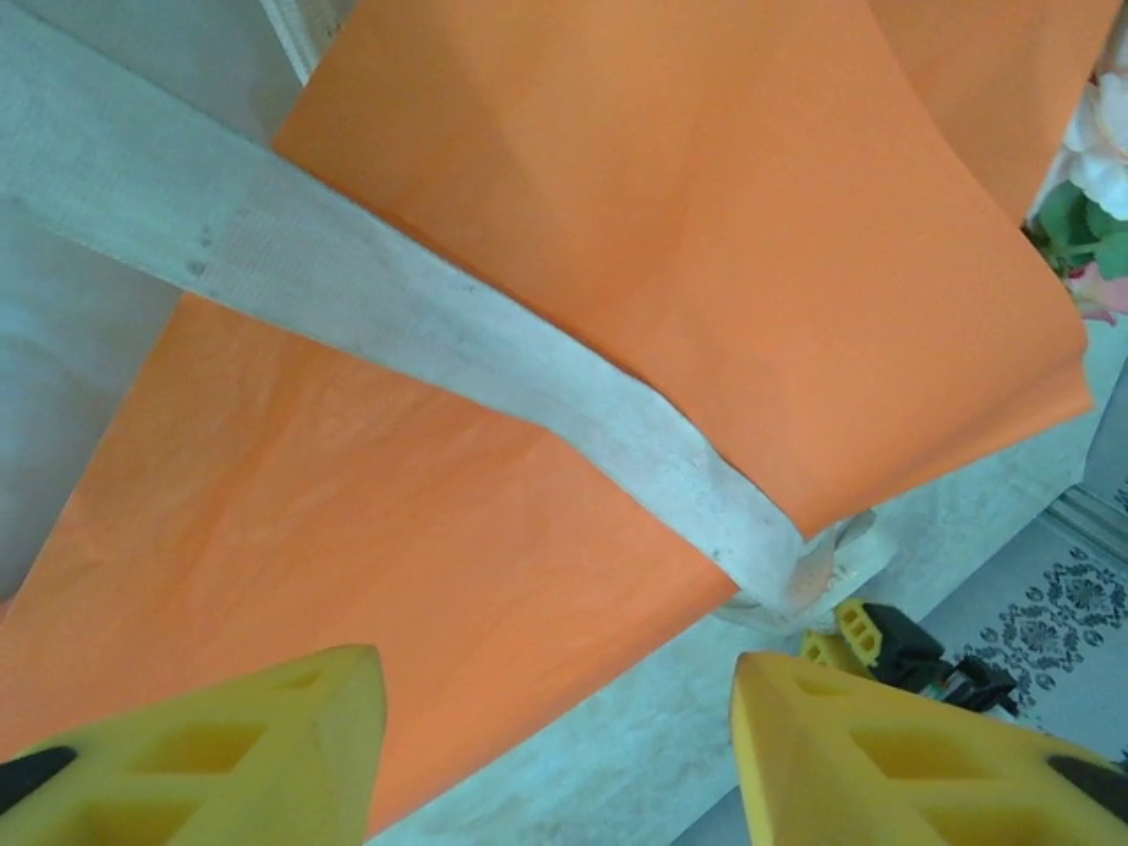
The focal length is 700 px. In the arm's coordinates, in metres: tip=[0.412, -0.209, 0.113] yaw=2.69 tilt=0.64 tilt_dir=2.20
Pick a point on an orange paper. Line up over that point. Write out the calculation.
Orange paper: at (723, 189)
Going straight down, the gripper lands at: (350, 385)
Offset right in the picture ~ 0.087 m
Offset up in the picture ~ 0.025 m
Picture right, in the arm's axes = (cos(yaw), sin(yaw)) = (cos(2.69), sin(2.69)) = (-0.900, 0.436)
Picture up, in the arm's axes = (-sin(yaw), cos(yaw)) = (-0.436, -0.900)
Move = offset right * picture right + offset up * picture up = 0.087 * (-0.900, 0.436) + 0.025 * (-0.436, -0.900) = (-0.089, 0.015) m
New position = tip + move = (0.412, -0.209) + (-0.089, 0.015) = (0.323, -0.194) m
Length of the move = sqrt((-0.089)**2 + 0.015**2) = 0.090 m
Lined up before moving (within 0.02 m)? 0.090 >= 0.02, so no
